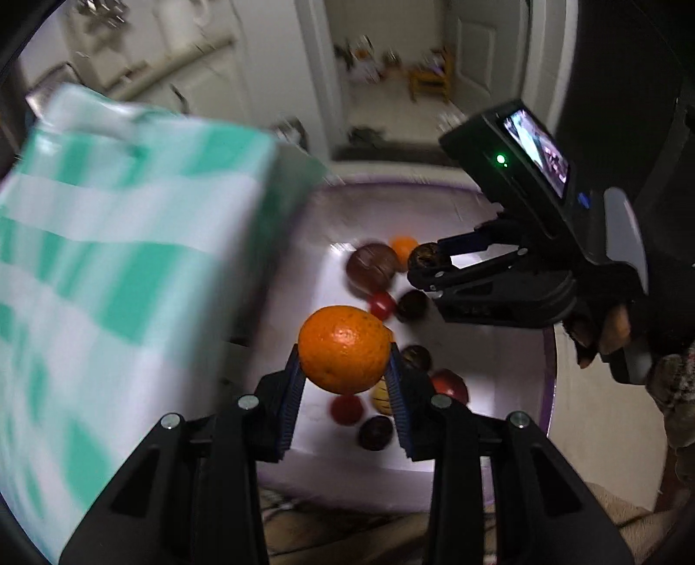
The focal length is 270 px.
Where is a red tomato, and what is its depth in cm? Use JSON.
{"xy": [382, 304], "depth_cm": 31.2}
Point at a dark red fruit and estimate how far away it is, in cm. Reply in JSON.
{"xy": [346, 410], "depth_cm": 25.1}
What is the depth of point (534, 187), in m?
0.083
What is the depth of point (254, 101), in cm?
91.6
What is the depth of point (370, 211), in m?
0.334
